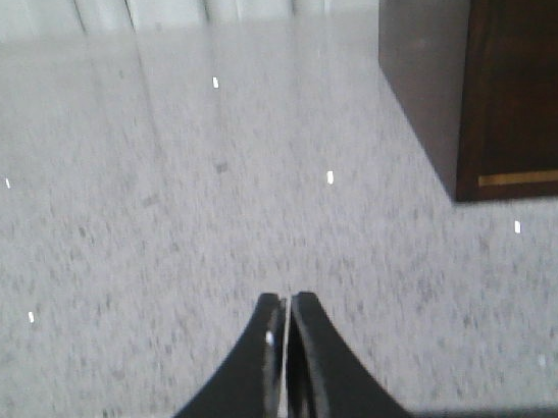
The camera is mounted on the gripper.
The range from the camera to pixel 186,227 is 28 centimetres.
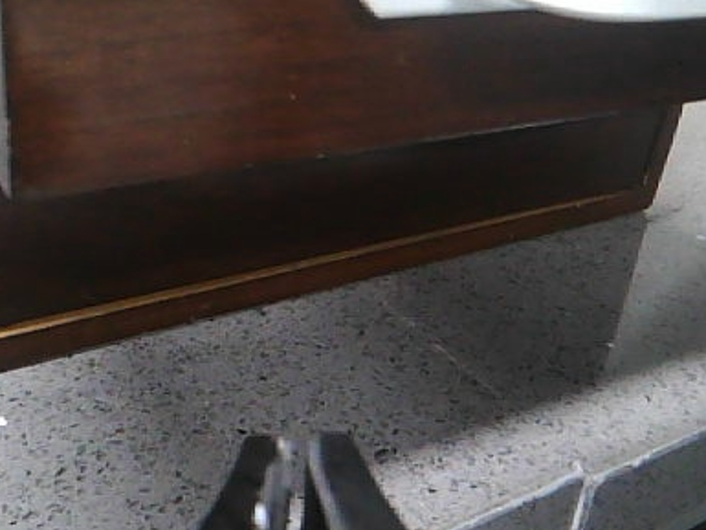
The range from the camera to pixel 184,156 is 15 centimetres.
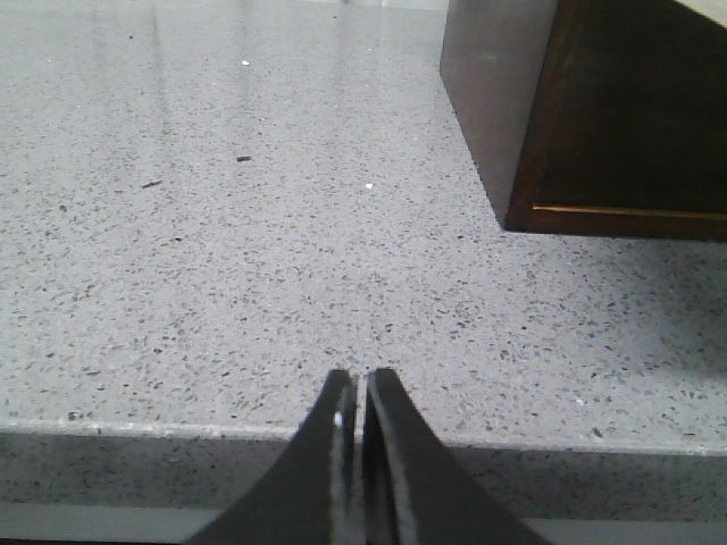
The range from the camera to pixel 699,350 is 21 centimetres.
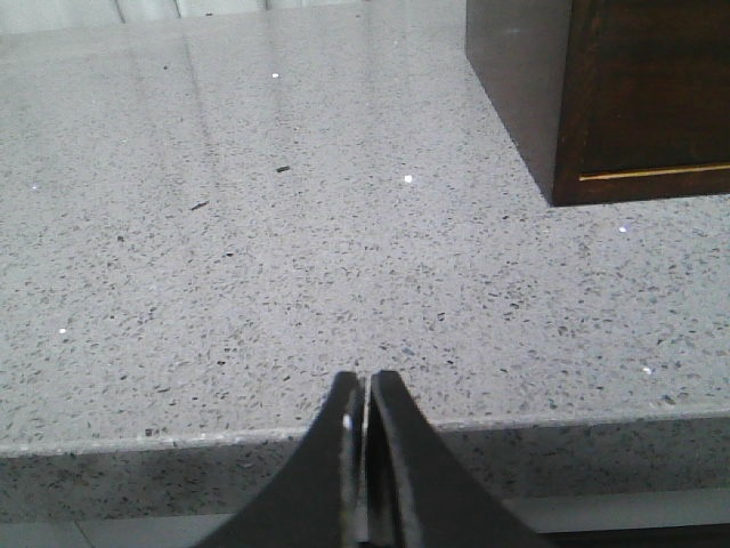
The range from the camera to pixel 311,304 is 22 centimetres.
